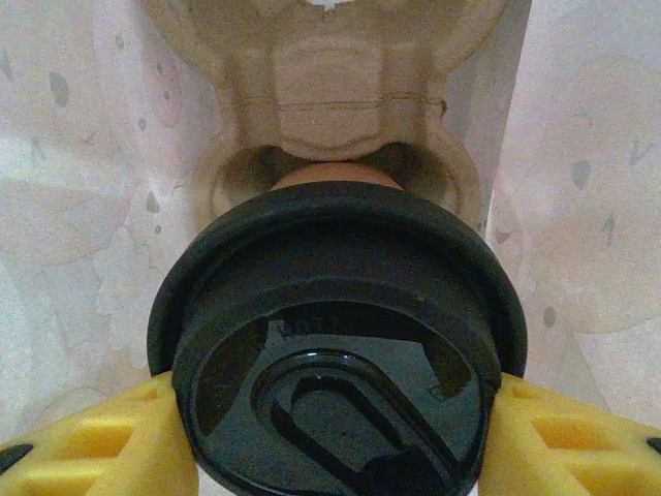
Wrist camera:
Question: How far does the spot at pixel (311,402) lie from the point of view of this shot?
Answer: Around 0.078 m.

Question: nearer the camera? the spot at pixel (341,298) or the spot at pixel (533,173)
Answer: The spot at pixel (341,298).

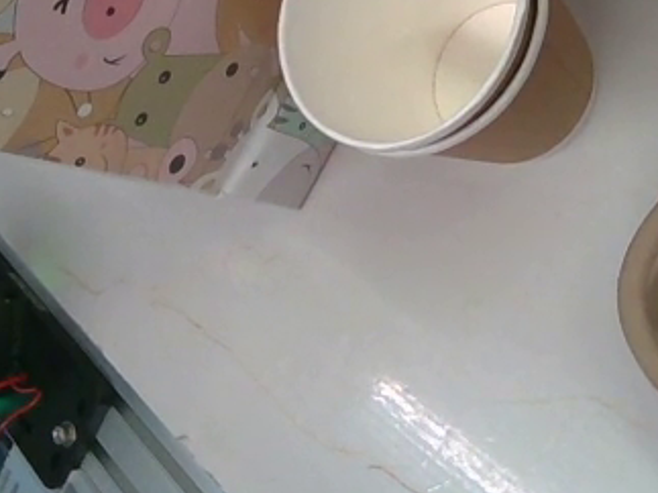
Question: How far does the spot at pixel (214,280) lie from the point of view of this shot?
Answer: Around 0.412 m.

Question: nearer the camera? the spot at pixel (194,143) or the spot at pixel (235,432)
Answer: The spot at pixel (194,143).

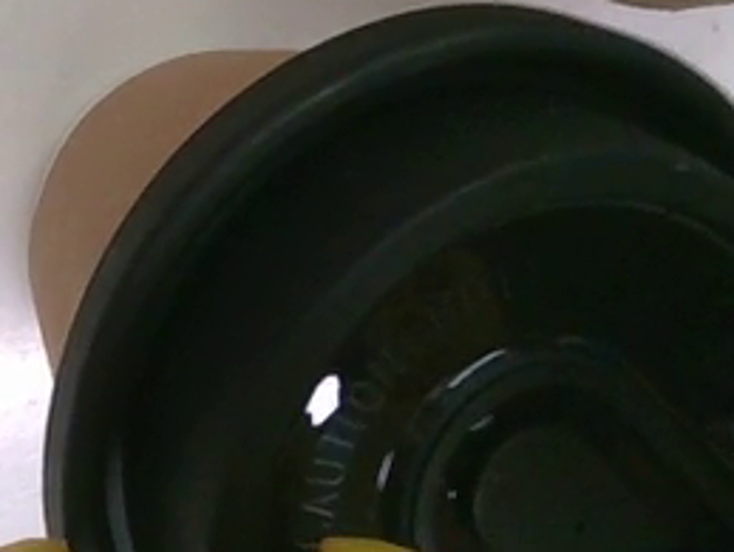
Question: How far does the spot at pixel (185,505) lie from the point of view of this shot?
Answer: Around 0.095 m.

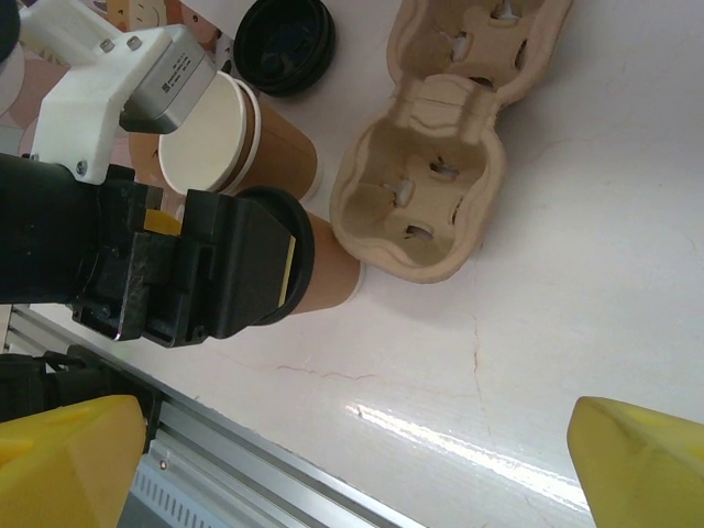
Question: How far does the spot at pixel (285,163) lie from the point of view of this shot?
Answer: Around 0.318 m.

